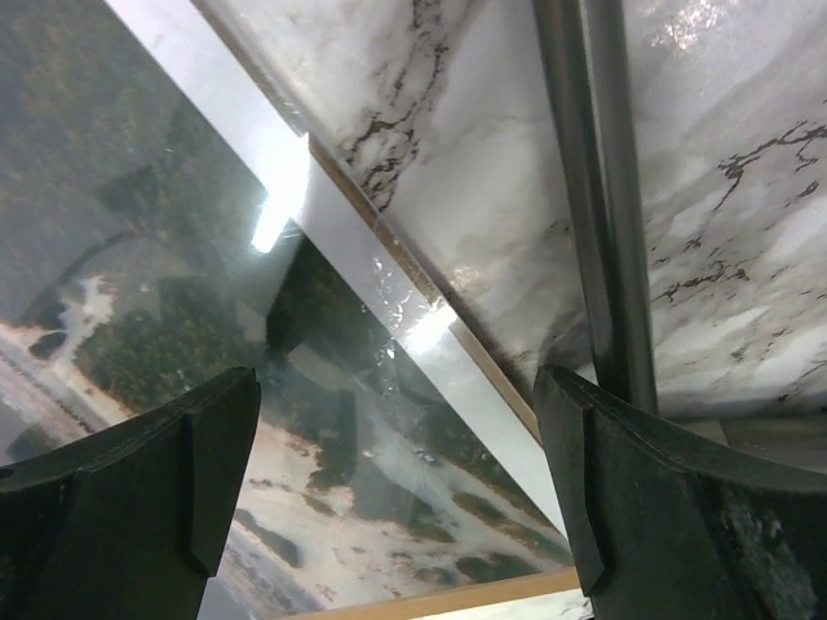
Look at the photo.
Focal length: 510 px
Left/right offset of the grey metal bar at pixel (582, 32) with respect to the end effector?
3.6 cm to the right, approximately.
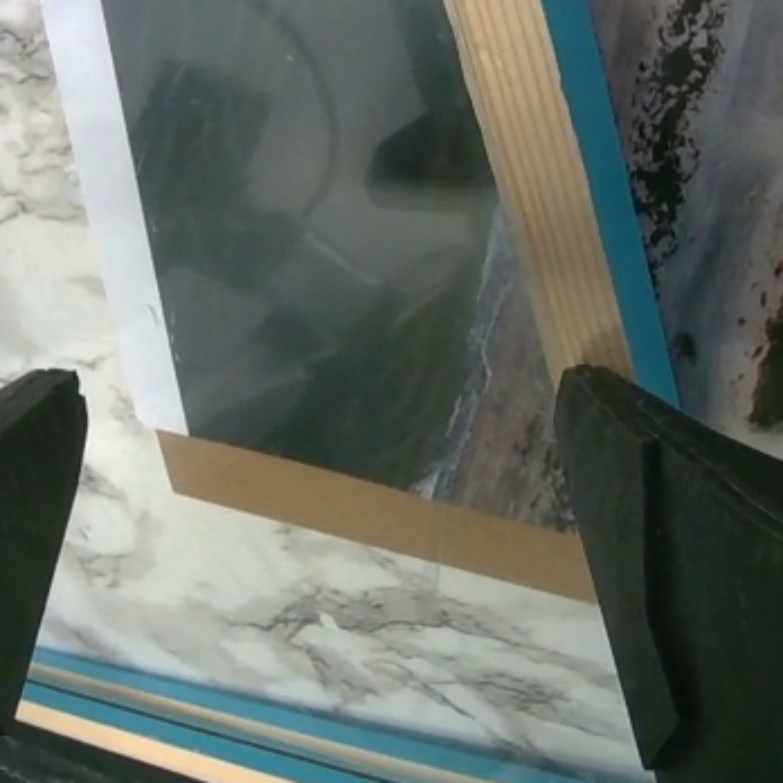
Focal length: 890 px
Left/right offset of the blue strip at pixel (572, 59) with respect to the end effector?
4.0 cm to the right, approximately.
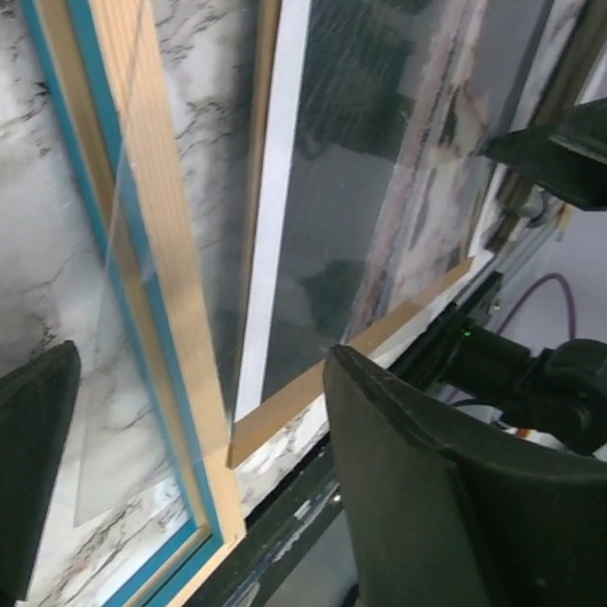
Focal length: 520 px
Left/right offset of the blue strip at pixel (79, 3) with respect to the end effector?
2.4 cm to the left, approximately.
